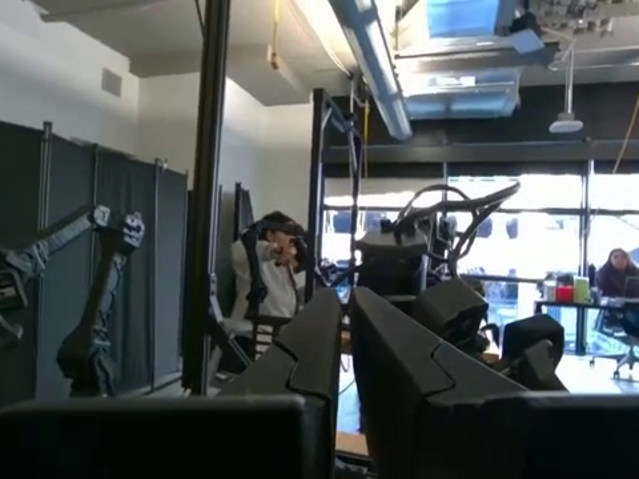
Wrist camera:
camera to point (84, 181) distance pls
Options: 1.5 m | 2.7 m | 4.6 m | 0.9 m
2.7 m

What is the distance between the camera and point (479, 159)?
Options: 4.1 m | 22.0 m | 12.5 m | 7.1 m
4.1 m

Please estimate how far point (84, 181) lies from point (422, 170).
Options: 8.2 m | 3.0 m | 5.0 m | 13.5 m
3.0 m

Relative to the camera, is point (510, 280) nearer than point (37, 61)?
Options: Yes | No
No

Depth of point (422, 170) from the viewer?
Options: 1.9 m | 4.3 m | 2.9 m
4.3 m

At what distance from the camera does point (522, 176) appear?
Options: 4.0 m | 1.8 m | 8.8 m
4.0 m

